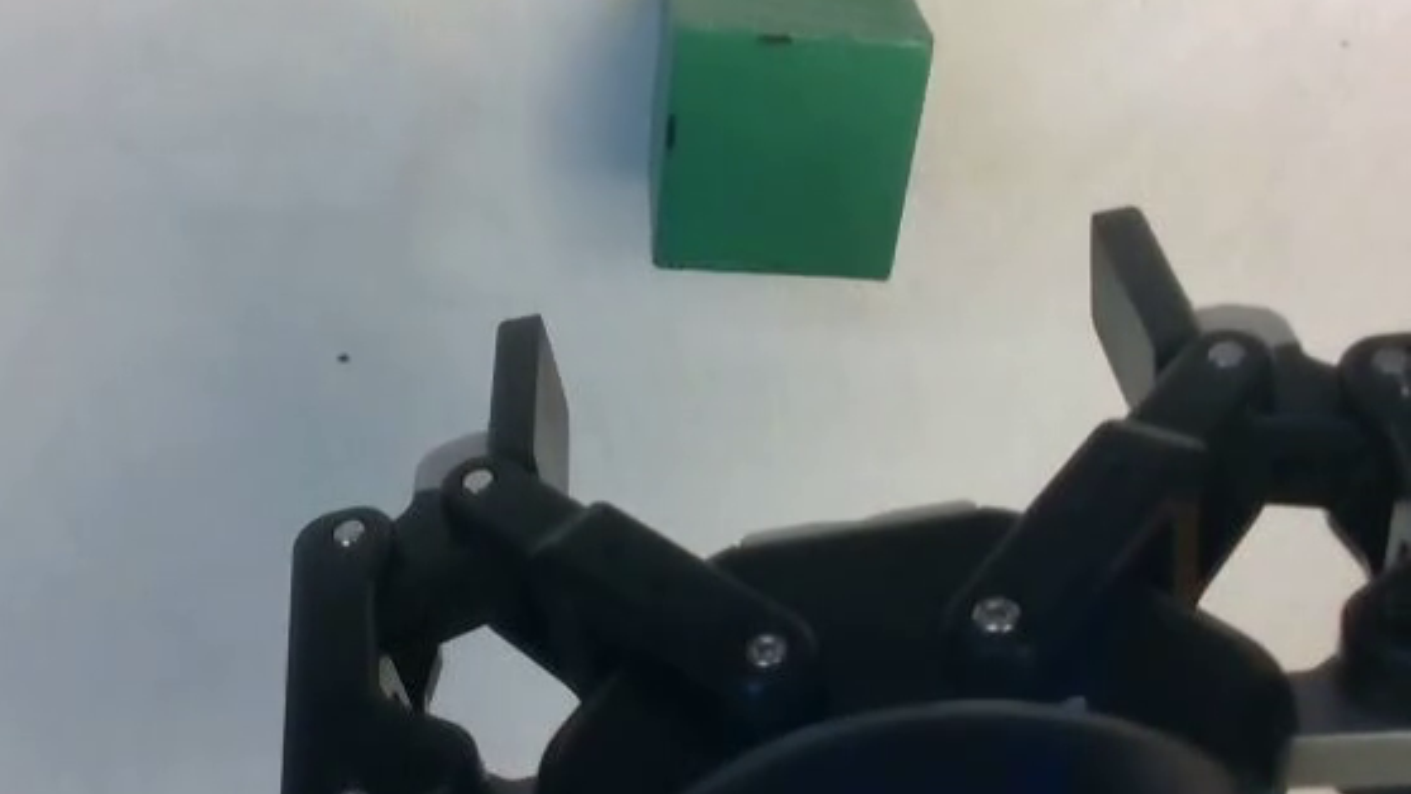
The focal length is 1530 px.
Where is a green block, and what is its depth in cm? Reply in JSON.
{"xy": [785, 112], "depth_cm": 29.0}
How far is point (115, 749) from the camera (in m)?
0.46
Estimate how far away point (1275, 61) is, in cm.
33.8
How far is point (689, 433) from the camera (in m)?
0.39
